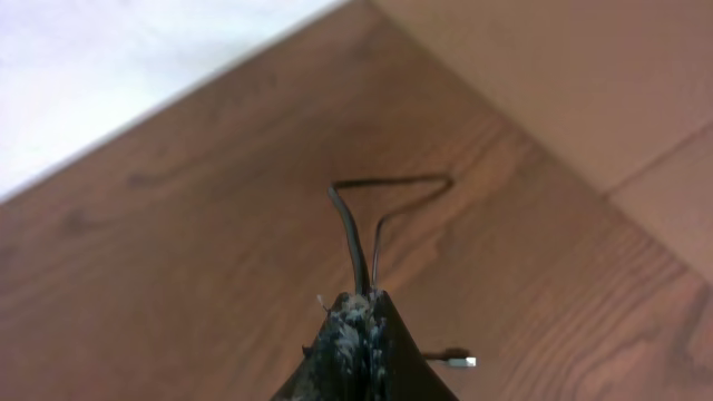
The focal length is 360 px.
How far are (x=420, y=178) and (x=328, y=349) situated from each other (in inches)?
13.44

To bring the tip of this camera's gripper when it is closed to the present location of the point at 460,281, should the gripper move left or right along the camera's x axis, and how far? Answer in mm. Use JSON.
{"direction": "right", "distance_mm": 105}

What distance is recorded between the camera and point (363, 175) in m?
0.403

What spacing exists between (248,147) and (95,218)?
182mm

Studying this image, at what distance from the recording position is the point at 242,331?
1.117 feet

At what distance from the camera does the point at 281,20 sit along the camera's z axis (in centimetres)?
45.5

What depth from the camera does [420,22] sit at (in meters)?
0.490

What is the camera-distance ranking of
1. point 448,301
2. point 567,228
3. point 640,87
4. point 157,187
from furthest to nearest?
1. point 640,87
2. point 157,187
3. point 567,228
4. point 448,301

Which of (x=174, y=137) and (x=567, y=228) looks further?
(x=174, y=137)

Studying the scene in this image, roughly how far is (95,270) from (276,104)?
26.7 centimetres

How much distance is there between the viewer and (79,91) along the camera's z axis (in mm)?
361

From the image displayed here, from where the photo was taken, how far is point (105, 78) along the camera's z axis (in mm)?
368

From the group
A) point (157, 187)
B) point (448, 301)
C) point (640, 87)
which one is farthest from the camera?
point (640, 87)

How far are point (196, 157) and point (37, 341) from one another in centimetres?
23.2

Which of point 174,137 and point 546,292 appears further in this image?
point 174,137

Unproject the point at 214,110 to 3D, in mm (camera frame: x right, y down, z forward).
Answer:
(-171, -108, 444)

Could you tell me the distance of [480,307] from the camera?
34.3 centimetres

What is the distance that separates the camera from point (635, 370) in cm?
31.8

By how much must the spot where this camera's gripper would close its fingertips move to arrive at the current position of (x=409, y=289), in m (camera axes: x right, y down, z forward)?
(0.055, 0.053, 0.257)

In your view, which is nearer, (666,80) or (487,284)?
(487,284)

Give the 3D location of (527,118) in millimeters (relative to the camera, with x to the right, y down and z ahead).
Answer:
(207, -95, 427)

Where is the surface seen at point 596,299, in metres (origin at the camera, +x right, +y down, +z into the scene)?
(0.233, 0.096, 0.343)

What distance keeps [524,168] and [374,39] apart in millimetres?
256

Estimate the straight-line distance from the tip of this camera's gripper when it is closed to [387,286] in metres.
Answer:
0.266

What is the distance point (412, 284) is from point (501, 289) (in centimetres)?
8.6

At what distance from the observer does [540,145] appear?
16.24 inches

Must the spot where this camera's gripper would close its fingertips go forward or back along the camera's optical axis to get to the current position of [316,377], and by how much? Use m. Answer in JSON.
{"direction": "back", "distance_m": 0.033}
